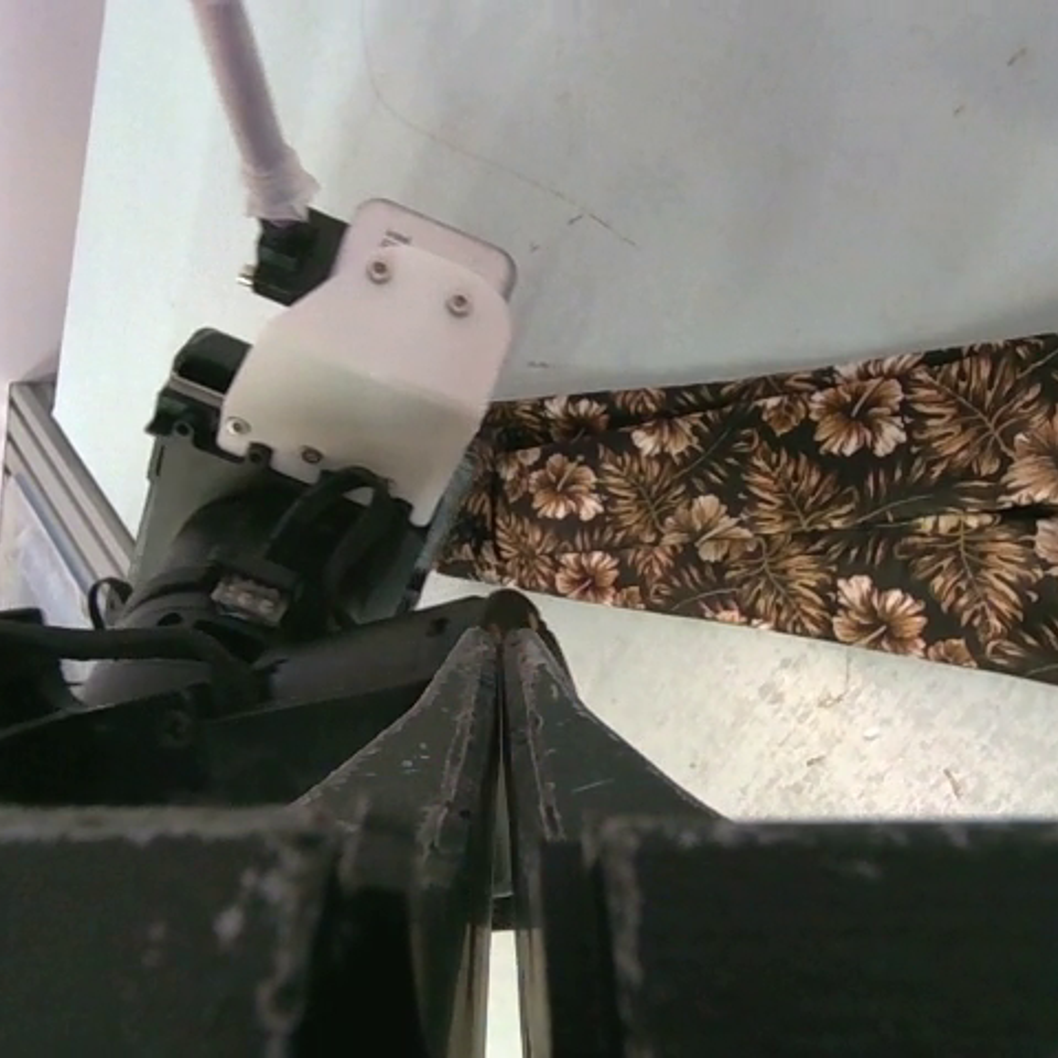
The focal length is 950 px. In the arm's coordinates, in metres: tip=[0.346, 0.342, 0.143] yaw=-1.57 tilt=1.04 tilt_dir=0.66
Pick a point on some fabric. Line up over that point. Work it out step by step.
Fabric: at (834, 501)
Where the gripper would land: (871, 553)
Offset right in the picture ~ -0.008 m
Offset up in the picture ~ 0.012 m
Picture right, in the arm's axes = (cos(yaw), sin(yaw)) = (cos(-1.57), sin(-1.57)) = (0.001, -1.000)
Picture up, in the arm's axes = (-sin(yaw), cos(yaw)) = (1.000, 0.001)
Move = offset right * picture right + offset up * picture up = -0.008 * (0.001, -1.000) + 0.012 * (1.000, 0.001) = (0.012, 0.008) m
Target = tip + move = (0.346, 0.342) + (0.012, 0.008) = (0.358, 0.350) m
Distance to move = sqrt(0.012**2 + 0.008**2) = 0.014 m
Already lined up (within 0.02 m)? 0.014 < 0.02, so yes
